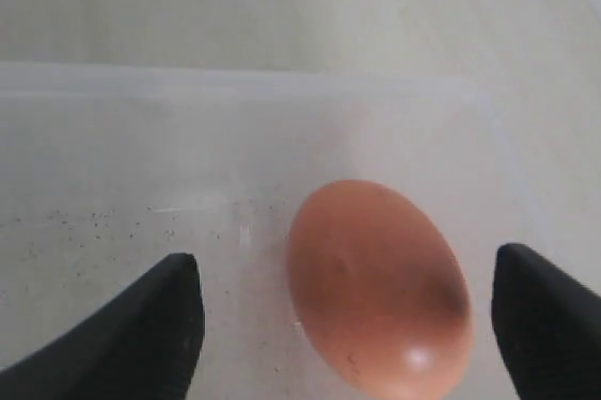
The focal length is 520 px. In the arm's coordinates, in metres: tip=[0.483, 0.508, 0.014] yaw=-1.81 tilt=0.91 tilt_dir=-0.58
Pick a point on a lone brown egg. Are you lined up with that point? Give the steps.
Lone brown egg: pixel (379, 290)
Going straight down, the gripper lands at: (346, 289)
Error right in the image ≈ 0.005 m
Error up in the image ≈ -0.001 m
Image right, in the arm's axes = (cos(yaw), sin(yaw)) = (cos(-1.81), sin(-1.81)) = (-0.237, -0.972)
Image up, in the arm's axes = (-sin(yaw), cos(yaw)) = (0.972, -0.237)
Move = error right * image right + error up * image up = 0.005 * (-0.237, -0.972) + (-0.001) * (0.972, -0.237) = (-0.002, -0.005) m
New position = tip + move = (0.483, 0.508) + (-0.002, -0.005) = (0.481, 0.503) m
Length of the move = sqrt((-0.002)^2 + (-0.005)^2) = 0.005 m
Lined up (within 0.02 m)? 0.005 < 0.02, so yes
